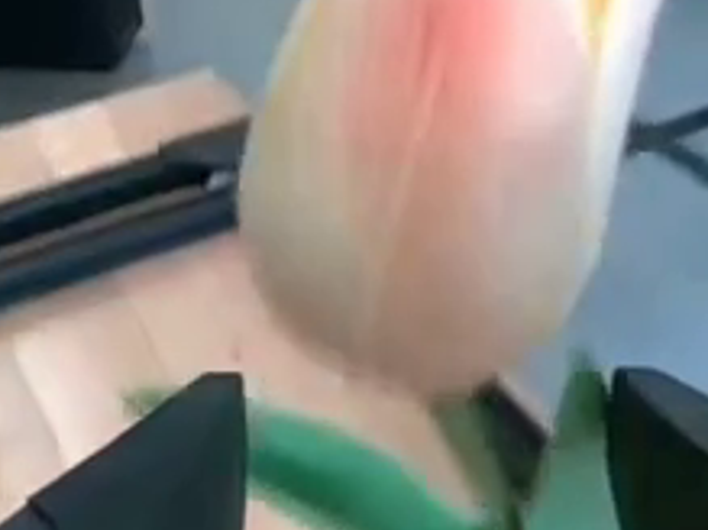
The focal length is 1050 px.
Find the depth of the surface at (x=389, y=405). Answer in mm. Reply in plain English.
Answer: The surface at (x=389, y=405) sits 479 millimetres from the camera.
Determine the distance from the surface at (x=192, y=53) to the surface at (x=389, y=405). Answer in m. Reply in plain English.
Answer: The distance from the surface at (x=192, y=53) to the surface at (x=389, y=405) is 2.269 metres.
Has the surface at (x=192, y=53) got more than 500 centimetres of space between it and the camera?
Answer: No
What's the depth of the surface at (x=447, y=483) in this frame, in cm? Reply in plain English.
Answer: Looking through the camera, the surface at (x=447, y=483) is about 44.4 centimetres away.
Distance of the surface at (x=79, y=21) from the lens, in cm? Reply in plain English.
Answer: The camera sees the surface at (x=79, y=21) at a depth of 249.4 centimetres.
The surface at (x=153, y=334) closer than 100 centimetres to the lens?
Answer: Yes
